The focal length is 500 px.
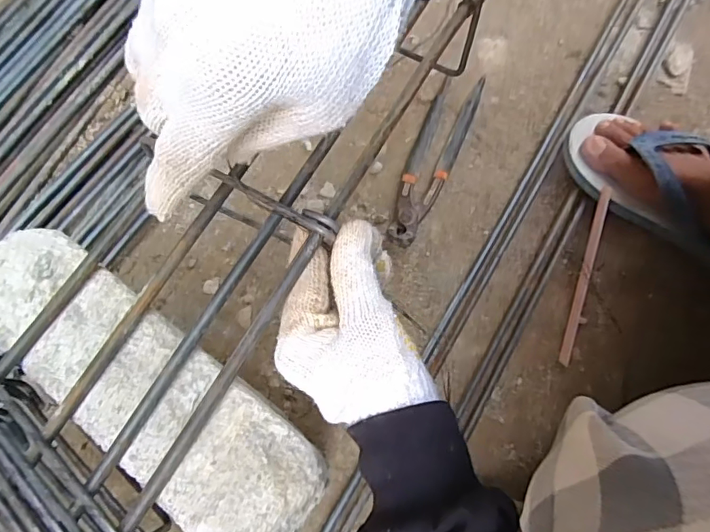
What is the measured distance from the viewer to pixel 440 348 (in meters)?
0.479

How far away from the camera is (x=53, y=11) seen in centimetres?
57.3

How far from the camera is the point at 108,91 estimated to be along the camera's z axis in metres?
0.576

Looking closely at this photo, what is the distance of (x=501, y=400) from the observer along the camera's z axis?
47.6cm

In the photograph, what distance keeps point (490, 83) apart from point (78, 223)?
1.578 ft

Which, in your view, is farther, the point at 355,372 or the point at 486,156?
the point at 486,156

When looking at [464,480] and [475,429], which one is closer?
[464,480]

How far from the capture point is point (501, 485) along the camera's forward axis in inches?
17.98

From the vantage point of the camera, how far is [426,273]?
20.27 inches

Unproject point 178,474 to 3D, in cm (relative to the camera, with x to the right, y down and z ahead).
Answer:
(-9.5, 11.1, 26.1)

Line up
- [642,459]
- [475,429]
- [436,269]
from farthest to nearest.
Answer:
[436,269]
[475,429]
[642,459]

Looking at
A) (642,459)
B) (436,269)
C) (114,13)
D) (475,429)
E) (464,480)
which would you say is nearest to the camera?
(642,459)

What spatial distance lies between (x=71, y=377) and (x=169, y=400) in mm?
59

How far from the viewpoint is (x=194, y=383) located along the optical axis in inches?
10.81

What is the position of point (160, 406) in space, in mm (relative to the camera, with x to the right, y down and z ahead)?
(-108, 78, 270)

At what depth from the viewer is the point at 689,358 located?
49.2 cm

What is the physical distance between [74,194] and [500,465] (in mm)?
501

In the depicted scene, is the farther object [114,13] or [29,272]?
[114,13]

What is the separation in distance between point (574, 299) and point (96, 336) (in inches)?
16.72

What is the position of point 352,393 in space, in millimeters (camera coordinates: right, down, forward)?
(-2, 66, 261)

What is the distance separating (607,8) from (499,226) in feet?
1.072

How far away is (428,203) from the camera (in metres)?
0.529

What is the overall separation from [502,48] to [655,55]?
0.555 ft
